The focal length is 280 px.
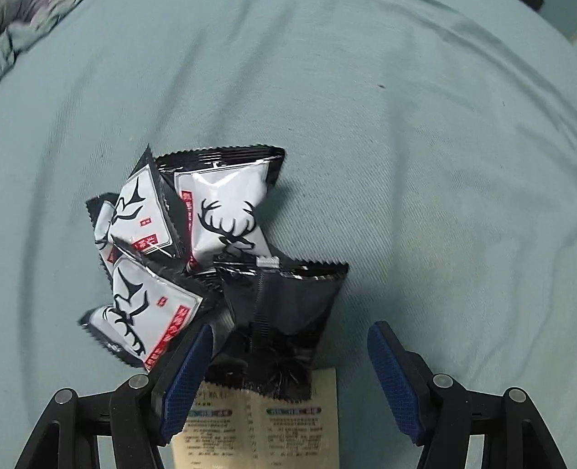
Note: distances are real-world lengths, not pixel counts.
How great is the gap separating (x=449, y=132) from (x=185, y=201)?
0.444ft

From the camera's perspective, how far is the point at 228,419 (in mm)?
102

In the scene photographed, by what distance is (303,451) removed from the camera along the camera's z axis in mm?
98

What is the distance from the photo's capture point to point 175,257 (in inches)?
3.53

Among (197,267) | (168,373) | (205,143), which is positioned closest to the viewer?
(168,373)

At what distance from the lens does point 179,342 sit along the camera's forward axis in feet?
0.29

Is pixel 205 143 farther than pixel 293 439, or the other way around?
pixel 205 143

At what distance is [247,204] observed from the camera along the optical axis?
0.09 metres

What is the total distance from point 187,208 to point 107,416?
0.07 m

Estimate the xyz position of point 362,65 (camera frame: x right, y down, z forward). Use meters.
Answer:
(0.042, -0.098, 0.138)

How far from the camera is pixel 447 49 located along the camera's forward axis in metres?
0.14

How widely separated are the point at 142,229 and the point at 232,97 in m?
0.09

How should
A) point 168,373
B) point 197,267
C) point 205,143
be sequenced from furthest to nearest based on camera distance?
point 205,143
point 197,267
point 168,373

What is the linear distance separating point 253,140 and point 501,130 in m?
0.15

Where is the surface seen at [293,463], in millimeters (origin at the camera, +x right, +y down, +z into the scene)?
(2, 103, 97)

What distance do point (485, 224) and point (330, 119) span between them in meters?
0.09

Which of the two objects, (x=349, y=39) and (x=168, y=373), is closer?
(x=168, y=373)

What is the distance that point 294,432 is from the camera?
10.0cm

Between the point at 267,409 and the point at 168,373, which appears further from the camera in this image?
the point at 267,409

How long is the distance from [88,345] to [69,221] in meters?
0.07

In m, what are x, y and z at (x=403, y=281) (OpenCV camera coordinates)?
(0.049, 0.020, 0.113)

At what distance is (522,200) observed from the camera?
0.12 m

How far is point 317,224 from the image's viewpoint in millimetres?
119
